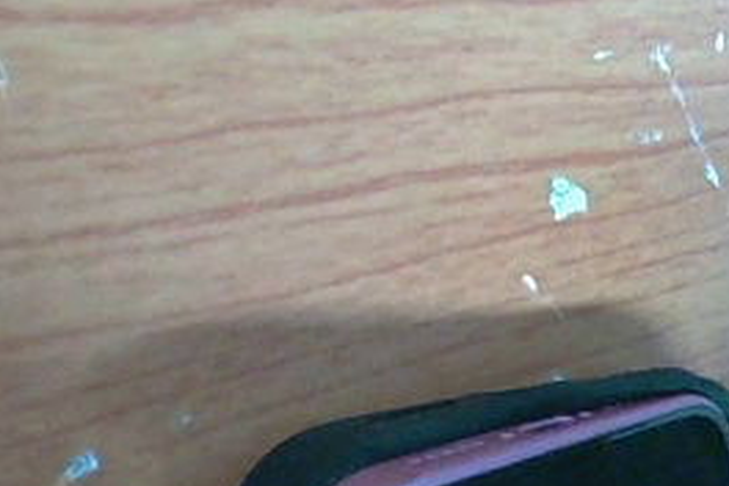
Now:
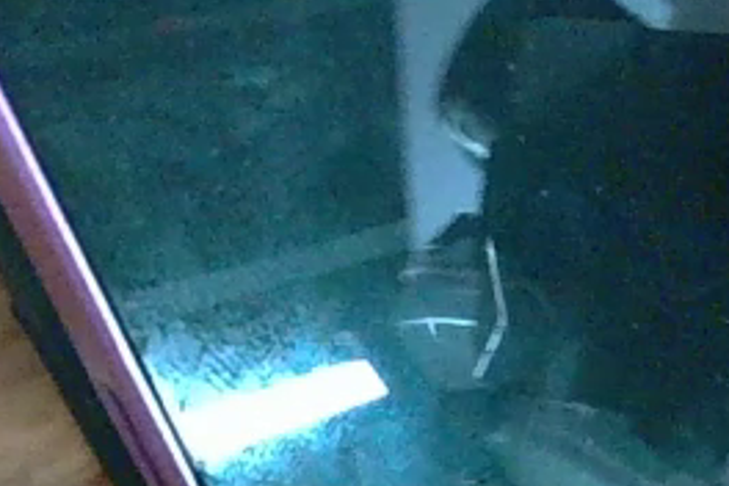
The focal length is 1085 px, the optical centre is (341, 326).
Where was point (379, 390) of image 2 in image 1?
out of view
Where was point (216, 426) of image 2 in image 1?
out of view
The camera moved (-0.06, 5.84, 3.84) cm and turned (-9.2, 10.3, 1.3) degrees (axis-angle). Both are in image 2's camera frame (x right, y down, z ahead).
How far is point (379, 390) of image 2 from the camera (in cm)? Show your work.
In image 1: out of view, so can't triangulate
Estimated depth ~ 9.2 cm
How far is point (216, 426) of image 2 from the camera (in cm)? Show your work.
In image 1: out of view, so can't triangulate
Estimated depth ~ 8.3 cm
